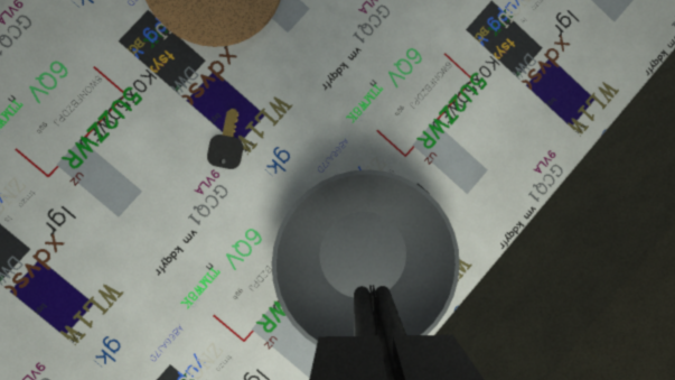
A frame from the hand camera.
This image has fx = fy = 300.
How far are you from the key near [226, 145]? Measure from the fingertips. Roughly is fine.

approximately 16 cm

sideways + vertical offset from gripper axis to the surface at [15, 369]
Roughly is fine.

left by 25 cm; down by 7 cm

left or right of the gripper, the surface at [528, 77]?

right

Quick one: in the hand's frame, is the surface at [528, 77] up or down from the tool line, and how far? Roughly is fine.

up by 15 cm

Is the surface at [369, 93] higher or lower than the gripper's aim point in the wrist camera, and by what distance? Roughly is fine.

up by 13 cm

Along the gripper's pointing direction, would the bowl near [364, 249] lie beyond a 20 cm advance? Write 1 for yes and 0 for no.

0

